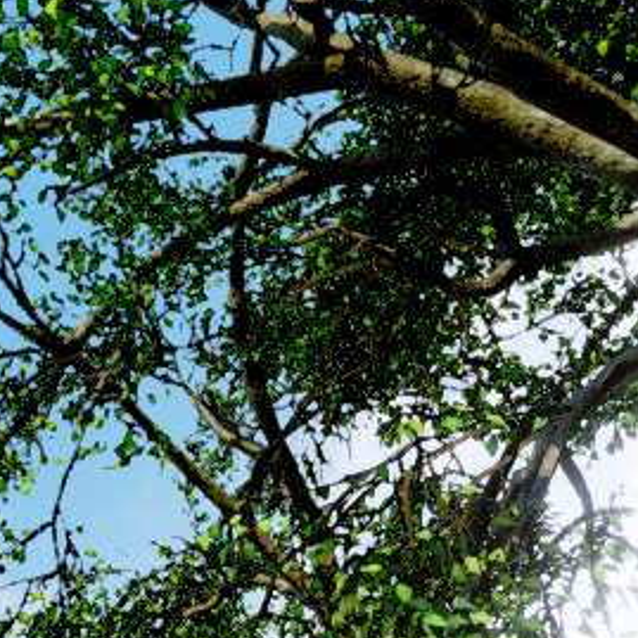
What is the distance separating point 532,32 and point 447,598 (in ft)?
24.9

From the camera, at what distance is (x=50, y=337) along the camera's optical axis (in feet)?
32.5

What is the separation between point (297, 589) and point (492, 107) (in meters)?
7.96

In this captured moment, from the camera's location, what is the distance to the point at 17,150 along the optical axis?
5.84m

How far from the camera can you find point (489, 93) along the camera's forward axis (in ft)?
25.1

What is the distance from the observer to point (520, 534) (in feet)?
21.1

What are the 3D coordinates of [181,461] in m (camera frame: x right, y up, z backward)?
(-2.25, -2.27, -11.79)

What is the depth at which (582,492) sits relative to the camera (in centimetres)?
949

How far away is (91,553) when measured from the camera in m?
8.89

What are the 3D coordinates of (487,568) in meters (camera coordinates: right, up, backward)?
(1.09, -1.75, -5.68)

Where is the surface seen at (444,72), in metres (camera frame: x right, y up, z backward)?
(1.10, 2.36, -7.79)

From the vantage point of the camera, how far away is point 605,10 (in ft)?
30.2

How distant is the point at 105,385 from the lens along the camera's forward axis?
10.9 metres

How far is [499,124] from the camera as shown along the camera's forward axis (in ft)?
24.9

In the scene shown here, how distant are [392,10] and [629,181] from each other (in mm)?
4282

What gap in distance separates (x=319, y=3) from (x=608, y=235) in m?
4.01

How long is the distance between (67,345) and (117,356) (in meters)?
1.37
